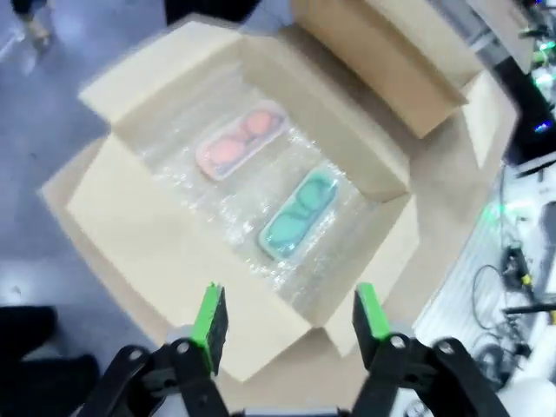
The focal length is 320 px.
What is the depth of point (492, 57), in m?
2.62
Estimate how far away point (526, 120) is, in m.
1.62
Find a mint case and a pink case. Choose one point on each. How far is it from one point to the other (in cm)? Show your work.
Mint case: at (301, 214), depth ≈ 47.4 cm
Pink case: at (240, 143), depth ≈ 48.9 cm
Offset in the image plane ≈ 14.6 cm
Depth offset = 48.9 − 47.4 = 1.5 cm
Distance = √(offset in the image plane² + depth offset²) = √(14.6² + 1.5²) = 14.7 cm
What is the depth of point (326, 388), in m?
0.45
